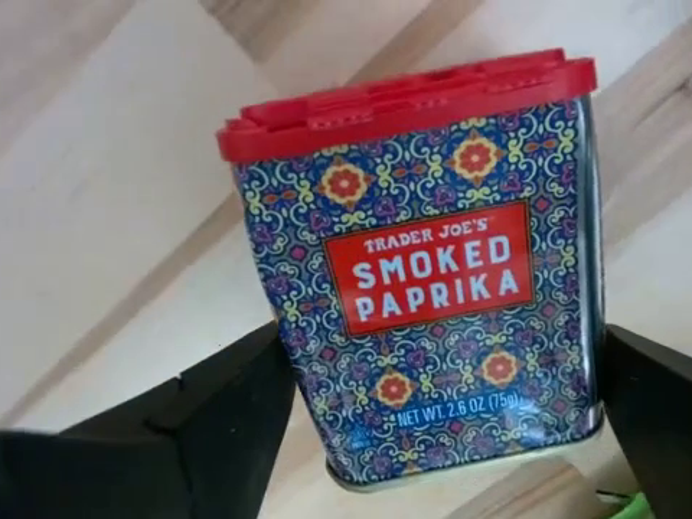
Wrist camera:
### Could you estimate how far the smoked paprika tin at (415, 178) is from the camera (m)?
Approx. 0.079 m.

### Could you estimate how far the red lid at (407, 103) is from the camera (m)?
Approx. 0.076 m.

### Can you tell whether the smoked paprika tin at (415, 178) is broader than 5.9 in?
Nope.

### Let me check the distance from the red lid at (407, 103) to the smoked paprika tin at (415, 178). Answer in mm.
Approx. 12 mm.

